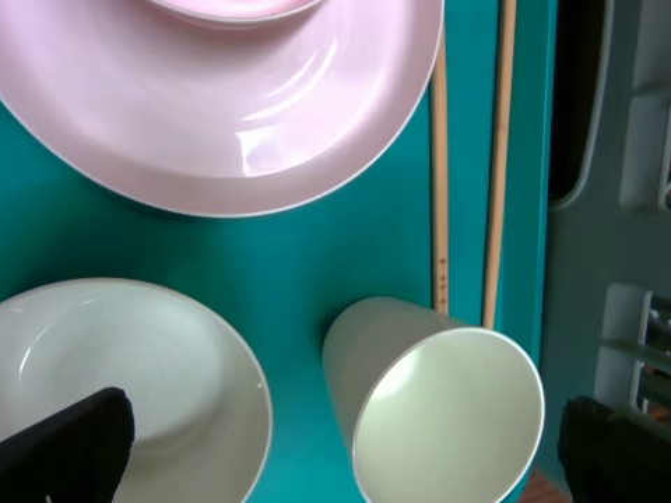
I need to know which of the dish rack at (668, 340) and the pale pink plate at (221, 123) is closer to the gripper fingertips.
pale pink plate
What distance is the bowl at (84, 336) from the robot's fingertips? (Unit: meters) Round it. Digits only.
0.15
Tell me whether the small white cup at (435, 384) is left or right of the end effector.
right
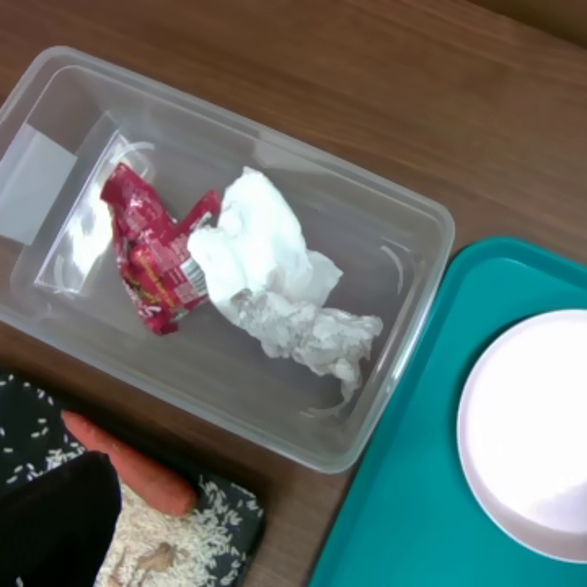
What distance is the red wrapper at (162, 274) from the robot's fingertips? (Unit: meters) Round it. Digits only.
0.36
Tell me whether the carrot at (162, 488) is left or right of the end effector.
left
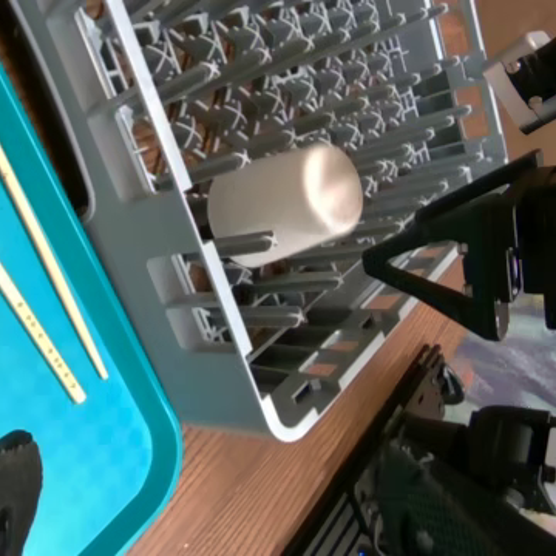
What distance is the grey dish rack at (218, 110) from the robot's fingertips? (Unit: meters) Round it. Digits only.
0.33
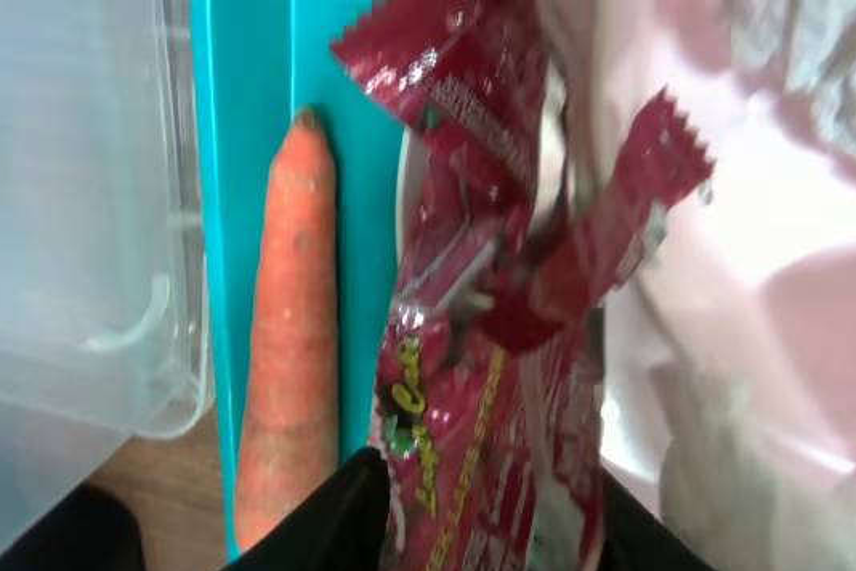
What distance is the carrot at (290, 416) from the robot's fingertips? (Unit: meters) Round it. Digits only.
0.06
